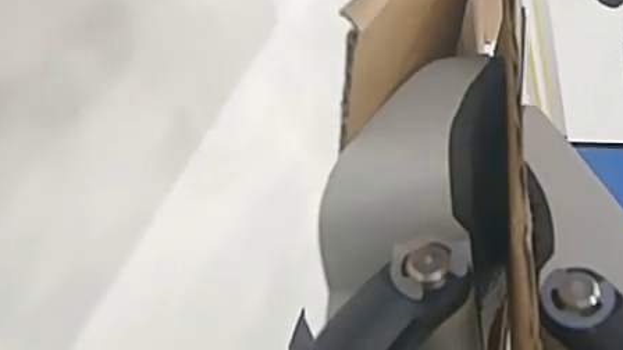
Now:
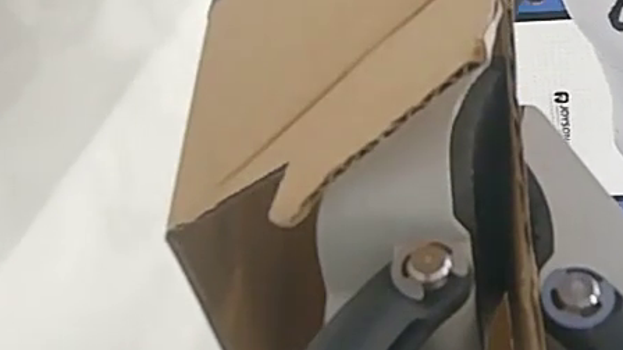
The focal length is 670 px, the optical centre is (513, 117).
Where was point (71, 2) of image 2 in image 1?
out of view
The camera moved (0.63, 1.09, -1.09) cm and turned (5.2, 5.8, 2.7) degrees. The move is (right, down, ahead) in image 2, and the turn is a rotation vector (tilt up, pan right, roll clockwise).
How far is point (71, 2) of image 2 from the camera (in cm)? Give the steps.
Same point in image 1: out of view, so can't triangulate
Depth ~ 27.3 cm
